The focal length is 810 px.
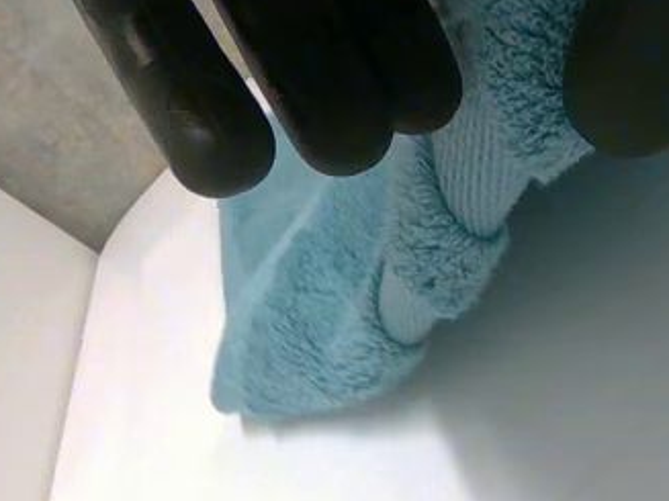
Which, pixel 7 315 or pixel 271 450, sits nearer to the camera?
pixel 271 450

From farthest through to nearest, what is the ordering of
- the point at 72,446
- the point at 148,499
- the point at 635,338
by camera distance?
the point at 72,446, the point at 148,499, the point at 635,338

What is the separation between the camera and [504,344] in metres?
0.209

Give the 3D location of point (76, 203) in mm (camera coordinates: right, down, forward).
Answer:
(-209, -40, 688)

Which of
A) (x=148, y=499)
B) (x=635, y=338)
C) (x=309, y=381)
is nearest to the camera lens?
(x=635, y=338)

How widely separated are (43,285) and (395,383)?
42.3 cm

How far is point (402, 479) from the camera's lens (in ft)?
0.703

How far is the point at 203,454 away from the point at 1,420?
0.188 metres

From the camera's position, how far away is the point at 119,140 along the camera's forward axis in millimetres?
671

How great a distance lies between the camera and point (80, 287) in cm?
62.8

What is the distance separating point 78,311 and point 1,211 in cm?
10.6

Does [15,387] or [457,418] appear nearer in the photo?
[457,418]

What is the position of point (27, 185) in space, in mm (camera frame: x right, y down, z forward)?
(-244, -54, 674)

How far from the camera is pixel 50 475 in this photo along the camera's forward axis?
0.449 m

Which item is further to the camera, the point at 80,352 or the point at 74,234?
the point at 74,234

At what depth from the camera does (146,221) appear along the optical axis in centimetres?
62.6

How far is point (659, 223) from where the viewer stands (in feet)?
0.612

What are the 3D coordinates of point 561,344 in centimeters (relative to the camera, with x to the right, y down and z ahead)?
(5.5, 2.3, 19.1)

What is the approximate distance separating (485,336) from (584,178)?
5.2 centimetres

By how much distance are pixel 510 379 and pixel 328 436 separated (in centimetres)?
7.6

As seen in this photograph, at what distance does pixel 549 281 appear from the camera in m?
0.208

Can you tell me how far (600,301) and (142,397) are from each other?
27.8cm

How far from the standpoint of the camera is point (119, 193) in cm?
69.0
